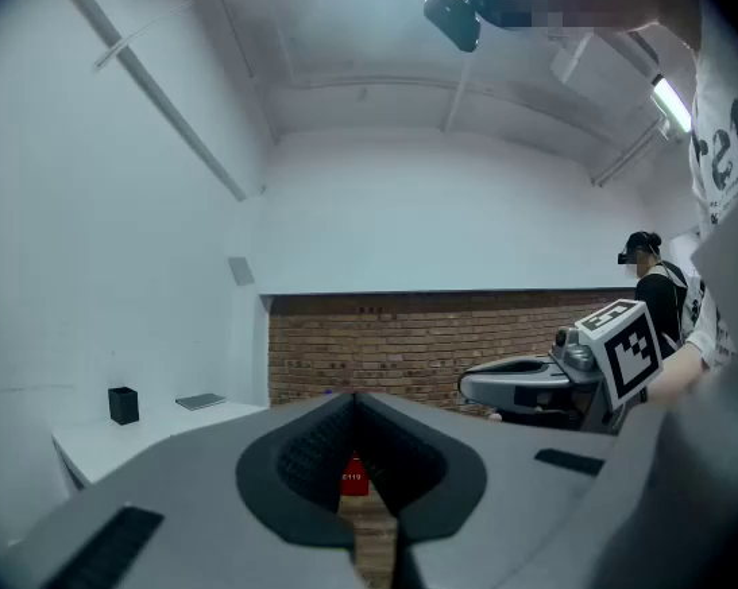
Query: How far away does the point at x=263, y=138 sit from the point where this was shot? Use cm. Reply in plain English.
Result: The distance from the camera to the point at x=263, y=138 is 149.7cm.
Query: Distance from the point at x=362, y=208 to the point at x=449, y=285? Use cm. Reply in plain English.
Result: Measured in 3D, the distance from the point at x=449, y=285 to the point at x=362, y=208 is 91.8cm.
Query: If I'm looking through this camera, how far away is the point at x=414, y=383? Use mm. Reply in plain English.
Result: The z-distance from the camera to the point at x=414, y=383 is 1498mm.
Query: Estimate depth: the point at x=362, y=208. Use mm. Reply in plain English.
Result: The point at x=362, y=208 is at a depth of 1584mm.
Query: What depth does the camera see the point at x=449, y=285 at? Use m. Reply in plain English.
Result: Measured from the camera, the point at x=449, y=285 is 1.502m away.
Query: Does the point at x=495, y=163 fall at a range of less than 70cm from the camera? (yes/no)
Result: no
